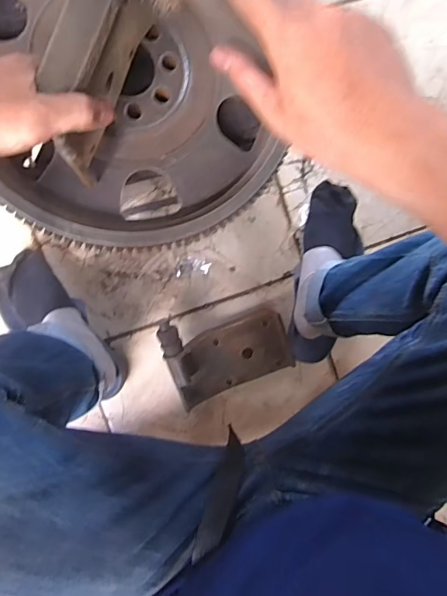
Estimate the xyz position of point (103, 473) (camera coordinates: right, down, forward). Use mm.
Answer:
(-96, 141, 352)

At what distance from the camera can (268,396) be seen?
2.524ft

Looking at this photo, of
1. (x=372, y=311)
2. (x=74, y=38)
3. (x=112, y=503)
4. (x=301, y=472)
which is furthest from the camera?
(x=372, y=311)

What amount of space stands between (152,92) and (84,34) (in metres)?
0.117

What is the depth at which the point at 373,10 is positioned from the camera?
0.757 metres

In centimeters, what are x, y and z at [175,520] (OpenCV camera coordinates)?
(-4.3, 20.0, 39.3)

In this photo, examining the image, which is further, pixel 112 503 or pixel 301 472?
pixel 301 472

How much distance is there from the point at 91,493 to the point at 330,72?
32.7 centimetres

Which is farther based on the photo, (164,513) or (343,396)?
(343,396)

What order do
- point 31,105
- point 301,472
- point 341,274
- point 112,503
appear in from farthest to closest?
point 341,274, point 301,472, point 112,503, point 31,105

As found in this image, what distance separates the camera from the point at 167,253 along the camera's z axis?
72.7 centimetres

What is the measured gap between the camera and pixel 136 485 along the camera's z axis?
37.6 cm

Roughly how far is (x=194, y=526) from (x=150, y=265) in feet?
1.393

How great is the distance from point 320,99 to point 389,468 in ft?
1.144

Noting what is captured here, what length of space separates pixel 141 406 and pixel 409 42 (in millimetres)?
784

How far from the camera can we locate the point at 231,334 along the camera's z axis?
2.382 feet

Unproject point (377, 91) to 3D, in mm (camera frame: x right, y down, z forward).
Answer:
(82, -110, 232)

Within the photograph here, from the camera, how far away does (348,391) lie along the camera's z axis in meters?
0.453

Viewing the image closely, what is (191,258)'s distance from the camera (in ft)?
2.385

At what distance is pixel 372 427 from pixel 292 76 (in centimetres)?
32.6

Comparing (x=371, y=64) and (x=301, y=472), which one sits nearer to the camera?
(x=371, y=64)

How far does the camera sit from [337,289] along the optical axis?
584 millimetres

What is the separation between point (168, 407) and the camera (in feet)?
2.404
